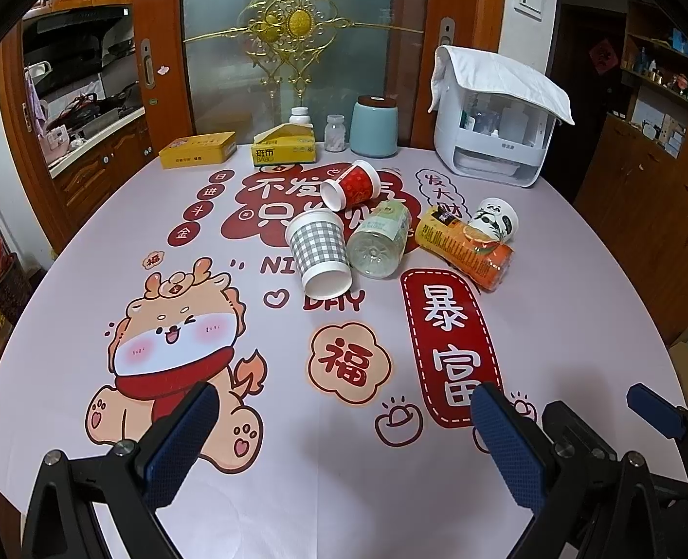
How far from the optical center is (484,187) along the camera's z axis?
0.593 m

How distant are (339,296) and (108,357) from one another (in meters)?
0.292

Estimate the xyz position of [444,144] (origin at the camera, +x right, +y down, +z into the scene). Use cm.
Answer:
(22.6, -30.6, 60.0)

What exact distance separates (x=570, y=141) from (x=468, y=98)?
8.063ft

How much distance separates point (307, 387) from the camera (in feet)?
0.868

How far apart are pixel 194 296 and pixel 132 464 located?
0.307 m

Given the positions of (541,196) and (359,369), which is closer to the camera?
(359,369)

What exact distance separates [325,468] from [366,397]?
0.251ft

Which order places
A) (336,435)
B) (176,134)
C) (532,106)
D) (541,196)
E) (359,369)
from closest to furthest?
1. (336,435)
2. (359,369)
3. (532,106)
4. (541,196)
5. (176,134)

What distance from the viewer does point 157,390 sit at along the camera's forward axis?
24.5 cm

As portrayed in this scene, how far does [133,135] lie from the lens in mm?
1343

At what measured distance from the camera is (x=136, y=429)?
0.212m

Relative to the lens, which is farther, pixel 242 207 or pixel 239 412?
pixel 242 207

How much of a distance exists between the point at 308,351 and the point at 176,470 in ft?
0.739

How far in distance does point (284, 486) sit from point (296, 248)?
24.3cm

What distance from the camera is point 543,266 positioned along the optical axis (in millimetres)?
414

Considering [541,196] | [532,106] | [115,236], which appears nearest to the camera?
[115,236]

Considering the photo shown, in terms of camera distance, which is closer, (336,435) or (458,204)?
(336,435)

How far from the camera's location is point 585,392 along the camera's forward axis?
257 millimetres

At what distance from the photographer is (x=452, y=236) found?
360 mm

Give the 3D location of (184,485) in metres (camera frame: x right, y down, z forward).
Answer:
(-0.138, 0.174, 0.184)

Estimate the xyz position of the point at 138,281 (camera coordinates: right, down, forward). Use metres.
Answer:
(-0.287, -0.002, 0.349)

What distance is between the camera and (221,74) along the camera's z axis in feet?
1.962
